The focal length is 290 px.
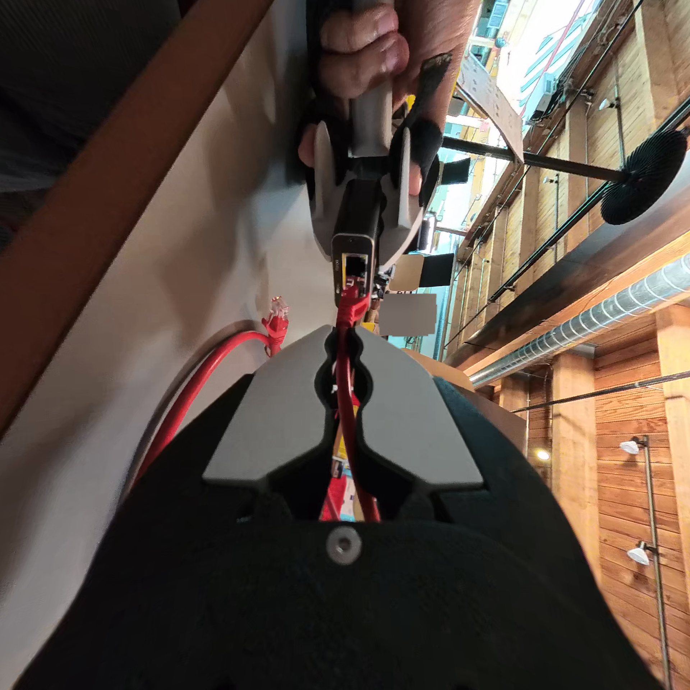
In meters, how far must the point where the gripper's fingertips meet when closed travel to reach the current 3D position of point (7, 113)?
0.267

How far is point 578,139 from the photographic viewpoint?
466.5cm

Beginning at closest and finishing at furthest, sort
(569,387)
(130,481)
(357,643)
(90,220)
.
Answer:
1. (357,643)
2. (90,220)
3. (130,481)
4. (569,387)

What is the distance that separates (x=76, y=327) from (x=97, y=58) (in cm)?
21.9

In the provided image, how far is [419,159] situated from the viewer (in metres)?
0.172

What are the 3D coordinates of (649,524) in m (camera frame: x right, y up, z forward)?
(2.566, -1.513, 2.439)

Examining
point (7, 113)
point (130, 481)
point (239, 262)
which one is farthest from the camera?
point (7, 113)

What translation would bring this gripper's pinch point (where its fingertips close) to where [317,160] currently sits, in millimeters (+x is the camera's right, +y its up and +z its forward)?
(-15, 94, 14)

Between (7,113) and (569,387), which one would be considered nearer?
(7,113)

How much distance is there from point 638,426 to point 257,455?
3.925 meters

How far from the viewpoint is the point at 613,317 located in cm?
237.3

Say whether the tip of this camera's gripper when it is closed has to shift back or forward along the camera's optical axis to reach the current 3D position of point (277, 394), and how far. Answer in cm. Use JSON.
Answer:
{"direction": "back", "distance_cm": 5.7}

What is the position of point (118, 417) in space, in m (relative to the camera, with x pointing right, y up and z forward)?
(-0.075, -0.024, 0.097)

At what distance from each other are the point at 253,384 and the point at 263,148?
0.405ft

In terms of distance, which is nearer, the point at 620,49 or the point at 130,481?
the point at 130,481

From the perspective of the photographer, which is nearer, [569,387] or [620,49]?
[569,387]

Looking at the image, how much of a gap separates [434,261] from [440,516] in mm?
2367

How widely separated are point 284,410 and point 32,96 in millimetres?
270

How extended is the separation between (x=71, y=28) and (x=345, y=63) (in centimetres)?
15.5

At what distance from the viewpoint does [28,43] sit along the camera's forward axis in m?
0.157

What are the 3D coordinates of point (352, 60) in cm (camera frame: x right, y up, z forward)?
(0.4, 15.3, 15.6)

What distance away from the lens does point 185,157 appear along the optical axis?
0.319 feet

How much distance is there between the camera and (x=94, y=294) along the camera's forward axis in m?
0.078

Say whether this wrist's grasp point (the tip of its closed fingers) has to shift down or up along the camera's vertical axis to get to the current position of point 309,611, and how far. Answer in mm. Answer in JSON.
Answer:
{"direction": "down", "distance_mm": 47}

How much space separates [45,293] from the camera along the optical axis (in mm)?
73

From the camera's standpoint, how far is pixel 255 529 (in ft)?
0.172

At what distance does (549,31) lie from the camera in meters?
4.511
